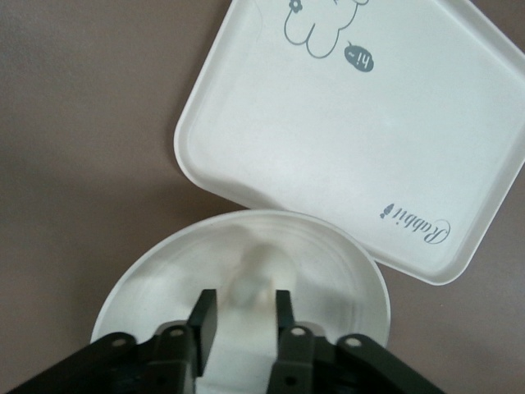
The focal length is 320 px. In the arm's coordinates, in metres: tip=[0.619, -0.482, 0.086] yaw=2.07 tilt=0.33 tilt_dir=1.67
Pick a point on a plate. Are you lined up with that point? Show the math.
Plate: pixel (247, 254)
Spot straight below the gripper: (226, 278)
Offset right in the image ≈ 0.014 m
Offset up in the image ≈ 0.017 m
Image right, in the arm's axes = (cos(yaw), sin(yaw)) = (cos(2.07), sin(2.07)) = (-0.479, 0.878)
Image up, in the arm's axes = (-sin(yaw), cos(yaw)) = (-0.878, -0.479)
Move = offset right × image right + offset up × image up = 0.014 × (-0.479, 0.878) + 0.017 × (-0.878, -0.479) = (-0.022, 0.004) m
New position = tip + move = (0.619, -0.482) + (-0.022, 0.004) = (0.597, -0.478) m
Distance to move = √((-0.022)² + 0.004²) = 0.022 m
Lined up (within 0.02 m)? 0.022 ≥ 0.02, so no
